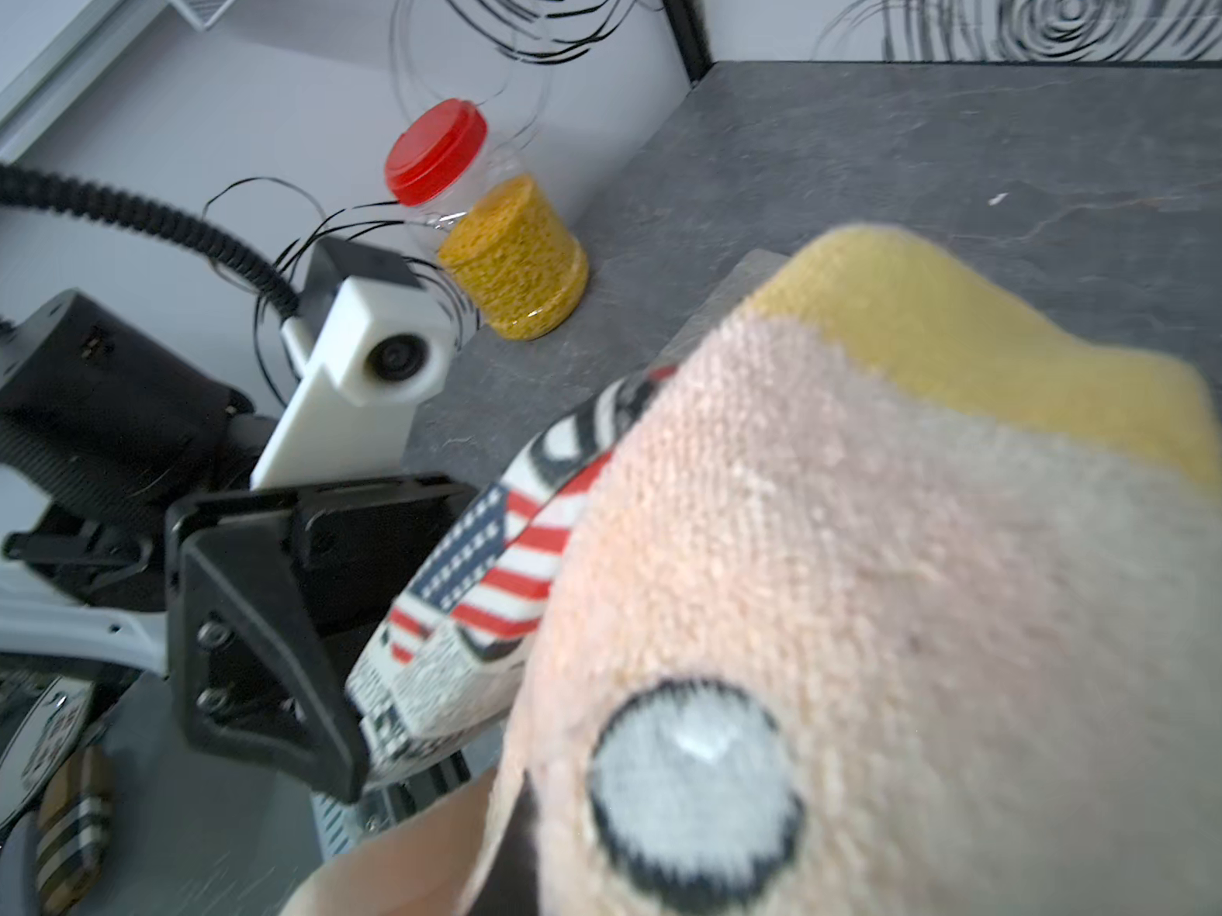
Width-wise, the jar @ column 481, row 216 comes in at 12 cm.
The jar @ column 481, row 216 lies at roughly 50 cm from the camera.
